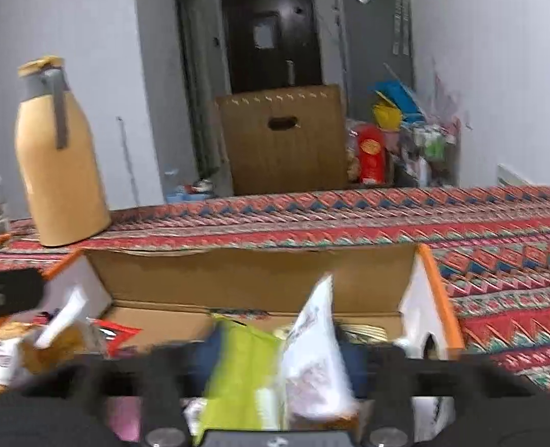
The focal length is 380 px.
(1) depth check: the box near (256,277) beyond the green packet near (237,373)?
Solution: Yep.
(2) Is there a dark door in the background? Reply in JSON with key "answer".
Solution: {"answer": "yes"}
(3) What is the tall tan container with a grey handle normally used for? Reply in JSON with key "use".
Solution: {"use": "holding and pouring drinks"}
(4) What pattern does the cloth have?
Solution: It has rows of geometric shapes in bands of red and other colours.
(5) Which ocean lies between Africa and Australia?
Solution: The Indian Ocean lies between Africa and Australia.
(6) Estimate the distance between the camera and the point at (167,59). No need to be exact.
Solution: ~2931mm.
